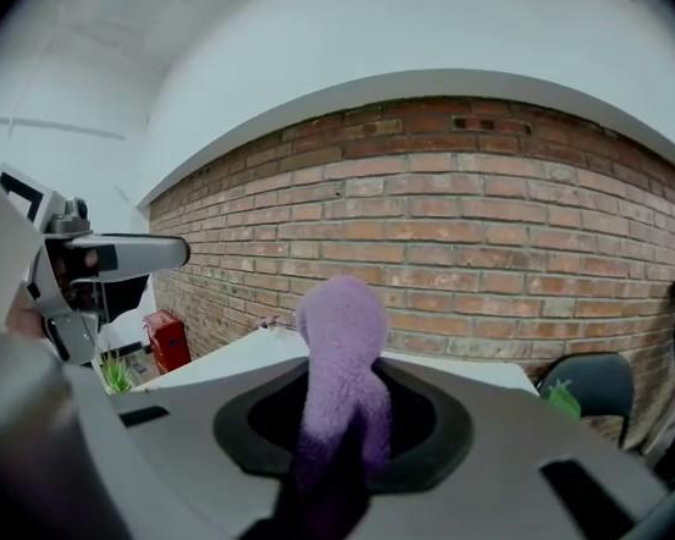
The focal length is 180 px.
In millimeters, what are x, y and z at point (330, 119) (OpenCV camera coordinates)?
(-28, -465, 471)

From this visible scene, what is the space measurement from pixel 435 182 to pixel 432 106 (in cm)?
22.2

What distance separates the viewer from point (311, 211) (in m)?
0.533

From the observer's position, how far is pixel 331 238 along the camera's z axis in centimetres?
51.5

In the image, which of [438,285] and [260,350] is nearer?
[438,285]

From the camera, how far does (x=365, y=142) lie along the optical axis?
1.445ft

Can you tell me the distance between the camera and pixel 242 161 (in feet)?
2.111

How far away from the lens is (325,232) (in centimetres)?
52.1

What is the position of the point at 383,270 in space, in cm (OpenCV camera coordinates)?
(12.0, 0.2, 46.4)

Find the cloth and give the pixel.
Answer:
(341, 348)

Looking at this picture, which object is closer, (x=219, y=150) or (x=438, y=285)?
(x=438, y=285)

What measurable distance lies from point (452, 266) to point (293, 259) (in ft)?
1.491

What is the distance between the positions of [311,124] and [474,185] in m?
0.513

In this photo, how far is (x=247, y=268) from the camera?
0.678 m

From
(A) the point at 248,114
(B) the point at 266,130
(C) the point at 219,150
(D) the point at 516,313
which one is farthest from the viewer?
(C) the point at 219,150

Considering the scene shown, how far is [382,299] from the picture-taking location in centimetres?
47.3

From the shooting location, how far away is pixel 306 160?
0.521m

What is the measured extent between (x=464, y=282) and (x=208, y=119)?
3.444 feet
